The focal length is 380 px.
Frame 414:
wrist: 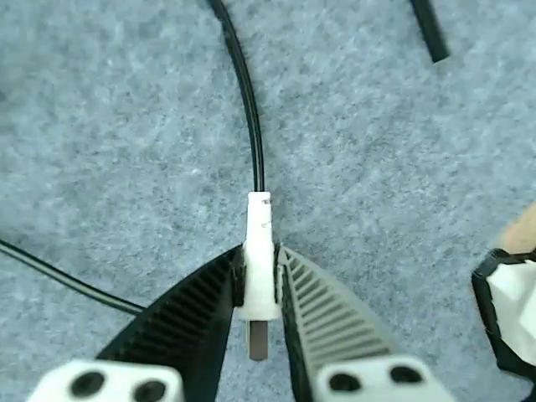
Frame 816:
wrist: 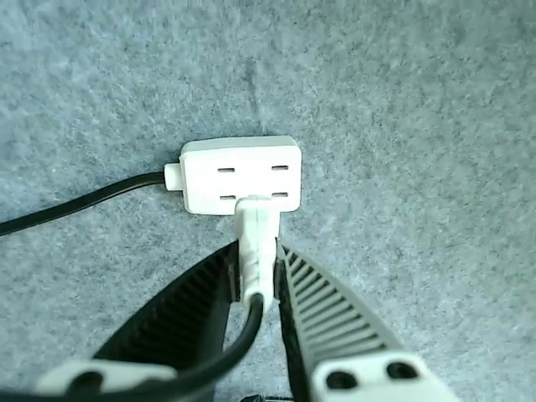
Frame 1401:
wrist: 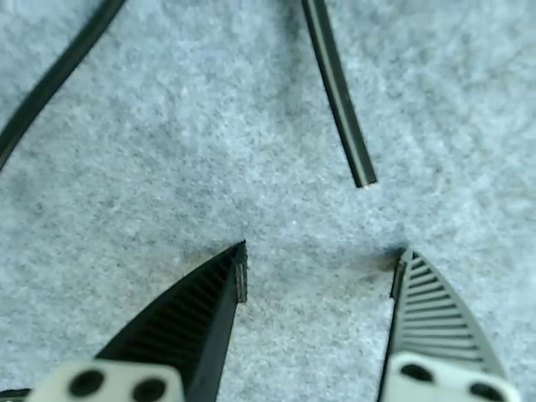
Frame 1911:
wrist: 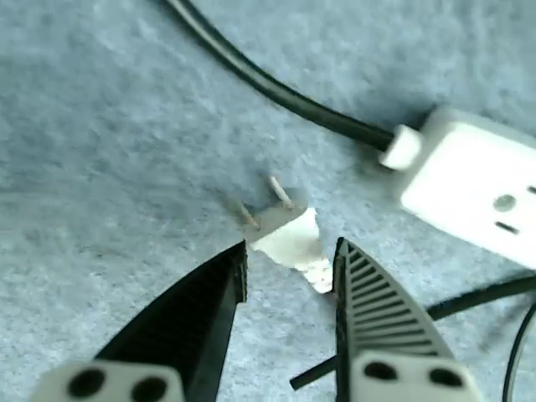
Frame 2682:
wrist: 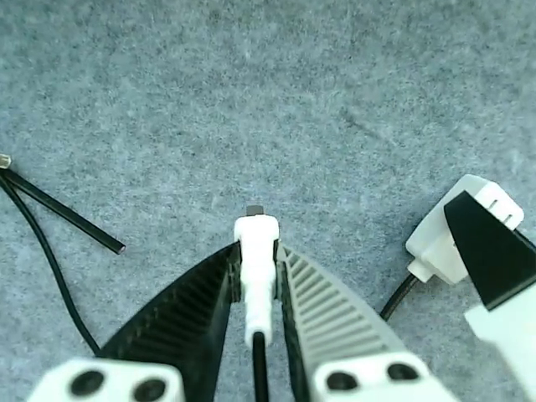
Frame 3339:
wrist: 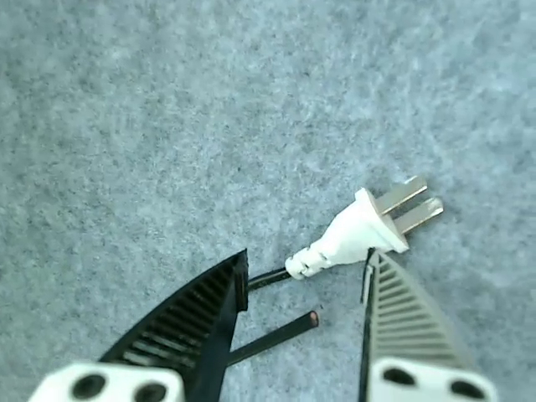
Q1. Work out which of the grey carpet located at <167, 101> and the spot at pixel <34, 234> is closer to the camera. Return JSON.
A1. {"value": "grey carpet located at <167, 101>"}

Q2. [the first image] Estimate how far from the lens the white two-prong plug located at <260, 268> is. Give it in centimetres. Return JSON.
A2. {"value_cm": 12.4}

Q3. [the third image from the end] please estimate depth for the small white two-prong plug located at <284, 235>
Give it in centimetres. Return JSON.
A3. {"value_cm": 12.1}

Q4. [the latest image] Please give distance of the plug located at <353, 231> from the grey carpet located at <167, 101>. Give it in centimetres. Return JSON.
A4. {"value_cm": 7.5}

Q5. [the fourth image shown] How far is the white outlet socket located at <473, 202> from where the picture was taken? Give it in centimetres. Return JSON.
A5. {"value_cm": 9.7}

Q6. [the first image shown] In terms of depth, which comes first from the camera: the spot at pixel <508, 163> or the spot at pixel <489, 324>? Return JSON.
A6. {"value": "spot at pixel <508, 163>"}

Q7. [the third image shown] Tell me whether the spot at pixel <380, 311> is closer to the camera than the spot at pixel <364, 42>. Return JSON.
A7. {"value": false}

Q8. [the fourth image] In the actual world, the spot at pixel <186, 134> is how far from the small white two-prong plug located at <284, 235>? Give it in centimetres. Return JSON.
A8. {"value_cm": 4.4}

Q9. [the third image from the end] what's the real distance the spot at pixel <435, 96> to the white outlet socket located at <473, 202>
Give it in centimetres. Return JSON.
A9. {"value_cm": 3.0}

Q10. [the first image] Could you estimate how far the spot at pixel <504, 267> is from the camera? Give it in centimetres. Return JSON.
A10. {"value_cm": 16.5}

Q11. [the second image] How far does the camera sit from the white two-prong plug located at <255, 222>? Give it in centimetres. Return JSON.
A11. {"value_cm": 12.1}

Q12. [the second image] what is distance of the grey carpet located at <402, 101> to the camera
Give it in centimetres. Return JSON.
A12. {"value_cm": 17.9}

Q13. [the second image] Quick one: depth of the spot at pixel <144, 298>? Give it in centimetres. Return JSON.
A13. {"value_cm": 18.7}

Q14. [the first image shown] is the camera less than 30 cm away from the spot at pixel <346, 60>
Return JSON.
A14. {"value": true}

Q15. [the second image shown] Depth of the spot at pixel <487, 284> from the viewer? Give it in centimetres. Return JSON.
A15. {"value_cm": 23.3}

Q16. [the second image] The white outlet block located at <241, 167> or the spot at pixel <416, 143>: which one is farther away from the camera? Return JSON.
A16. {"value": "spot at pixel <416, 143>"}

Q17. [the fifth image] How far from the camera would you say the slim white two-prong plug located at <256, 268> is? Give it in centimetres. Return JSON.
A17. {"value_cm": 12.6}

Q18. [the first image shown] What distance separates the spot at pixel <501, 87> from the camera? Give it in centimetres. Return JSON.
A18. {"value_cm": 13.5}

